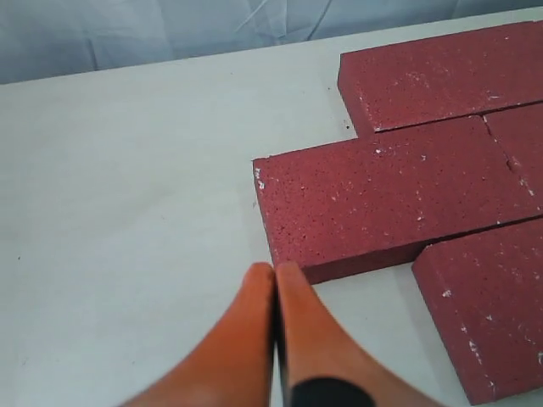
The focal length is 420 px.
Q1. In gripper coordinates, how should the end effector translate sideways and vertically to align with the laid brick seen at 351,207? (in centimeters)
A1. The alignment correction needed for the laid brick seen at 351,207 in the gripper's own frame is 7.2 cm right and 8.1 cm down.

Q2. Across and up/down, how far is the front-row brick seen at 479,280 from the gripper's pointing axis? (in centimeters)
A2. To line the gripper up with the front-row brick seen at 479,280 in its own frame, it should move 16.6 cm right and 11.9 cm down.

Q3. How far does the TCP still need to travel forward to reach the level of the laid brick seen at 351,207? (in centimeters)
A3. The laid brick seen at 351,207 is 24.7 cm ahead.

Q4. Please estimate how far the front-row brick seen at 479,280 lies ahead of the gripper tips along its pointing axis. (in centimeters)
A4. Still 18.9 cm.

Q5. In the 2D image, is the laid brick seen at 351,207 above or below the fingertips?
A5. The laid brick seen at 351,207 appears above the fingertips in the 2D image.

